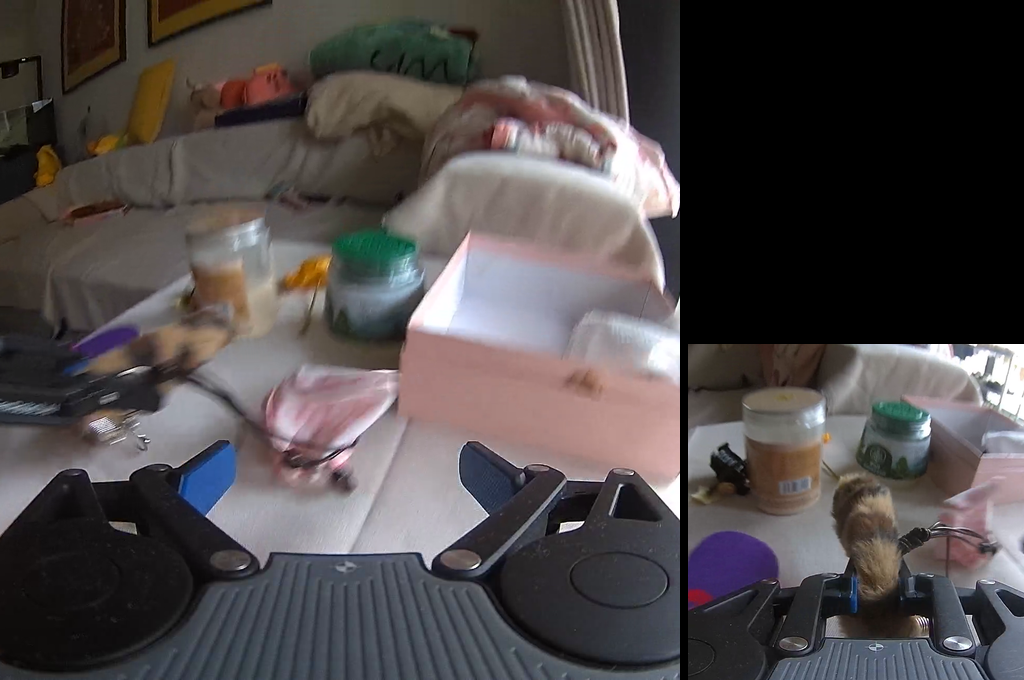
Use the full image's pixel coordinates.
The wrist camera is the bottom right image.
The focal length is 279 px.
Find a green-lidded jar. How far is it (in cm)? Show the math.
Pixel: (896, 440)
Edge pixels: (863, 431), (929, 448)
Size in pixels = sqrt((929 - 863)^2 + (448 - 431)^2) = 68 px
Actual size ≈ 7.4 cm
Distance from the camera = focal length * actual size / size in pixels = 279 * 7.4 / 68 = 30.4 cm
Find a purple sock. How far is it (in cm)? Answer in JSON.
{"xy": [725, 566], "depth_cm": 15.4}
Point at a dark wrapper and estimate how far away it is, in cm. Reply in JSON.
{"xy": [729, 468], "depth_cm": 26.5}
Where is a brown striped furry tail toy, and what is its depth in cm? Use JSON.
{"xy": [865, 521], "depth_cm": 12.4}
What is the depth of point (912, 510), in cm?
28.4
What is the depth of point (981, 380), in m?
2.121
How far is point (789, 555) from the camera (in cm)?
21.4
